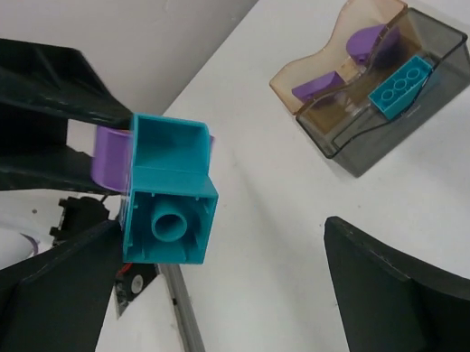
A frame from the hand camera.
In standard image coordinates, is the x value of the small teal lego at 398,91 greater than half the image width? Answer: yes
Dragging a cursor across the photo from the right edge to the left edge, which would it pass first, the small teal lego at 398,91 or the purple lego at 305,91? Answer: the small teal lego
If the robot's leftward approach in the camera view was meant to end in line with the purple lego at 305,91, which error did it make, overshot or stopped short? Answer: overshot
